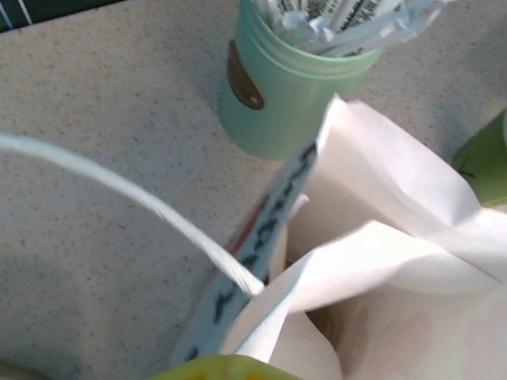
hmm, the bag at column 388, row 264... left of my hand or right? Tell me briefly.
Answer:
Confirmed: right.
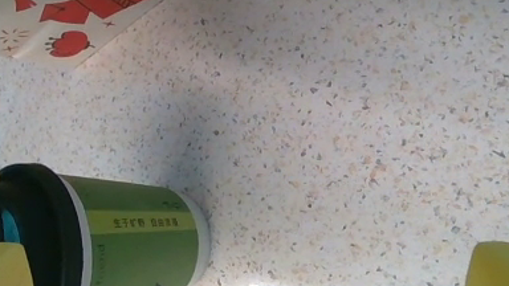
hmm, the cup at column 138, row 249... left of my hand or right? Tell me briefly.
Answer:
Confirmed: left.
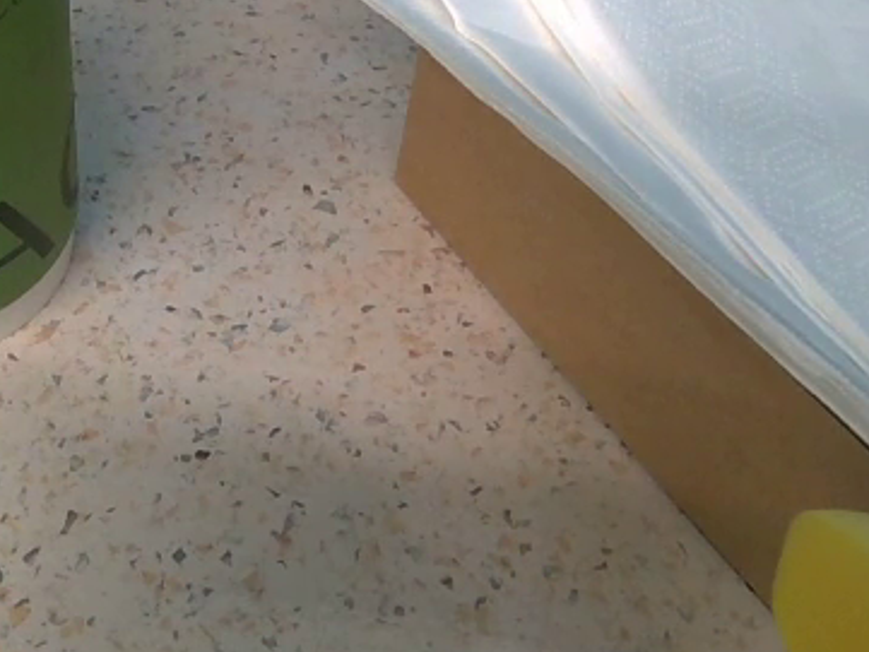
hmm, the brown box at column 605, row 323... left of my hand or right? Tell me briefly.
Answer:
Confirmed: right.
